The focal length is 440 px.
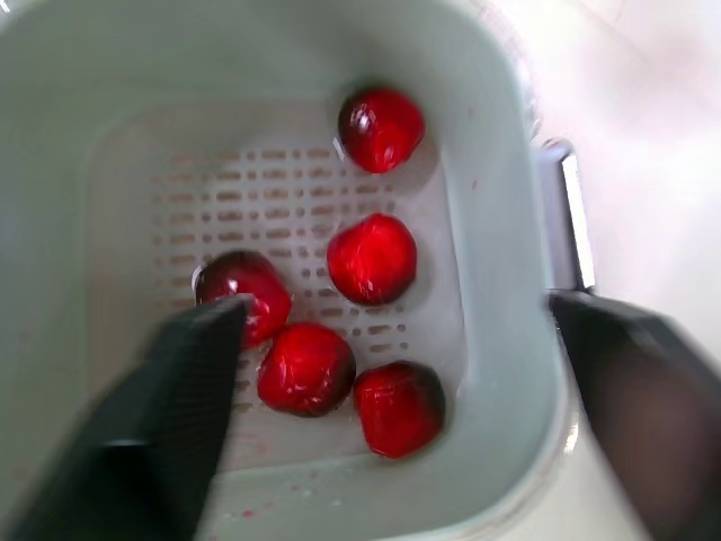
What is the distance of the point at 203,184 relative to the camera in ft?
0.573

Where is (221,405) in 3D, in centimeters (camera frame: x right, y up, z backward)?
(-2.5, -2.4, -7.8)

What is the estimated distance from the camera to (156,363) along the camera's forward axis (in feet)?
0.213

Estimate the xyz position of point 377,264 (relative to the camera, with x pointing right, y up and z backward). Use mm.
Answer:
(5, 2, -162)

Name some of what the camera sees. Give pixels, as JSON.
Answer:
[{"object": "colander", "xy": [495, 203]}]

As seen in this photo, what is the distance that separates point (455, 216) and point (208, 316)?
121 millimetres

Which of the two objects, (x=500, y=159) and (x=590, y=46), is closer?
(x=500, y=159)

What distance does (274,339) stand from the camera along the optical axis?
0.163m

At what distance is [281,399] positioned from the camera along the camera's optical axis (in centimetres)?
15.6

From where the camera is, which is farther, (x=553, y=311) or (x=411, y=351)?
(x=411, y=351)

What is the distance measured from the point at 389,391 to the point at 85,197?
13.7cm

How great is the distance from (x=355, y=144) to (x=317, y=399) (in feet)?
0.310

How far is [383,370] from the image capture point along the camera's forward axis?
167 millimetres

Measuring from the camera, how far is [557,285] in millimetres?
121

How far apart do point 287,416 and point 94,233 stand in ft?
0.335

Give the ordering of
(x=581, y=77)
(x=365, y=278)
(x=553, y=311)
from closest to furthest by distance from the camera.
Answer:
1. (x=553, y=311)
2. (x=365, y=278)
3. (x=581, y=77)

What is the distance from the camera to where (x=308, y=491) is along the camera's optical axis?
0.154m

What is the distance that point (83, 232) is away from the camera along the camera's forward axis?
0.166 m
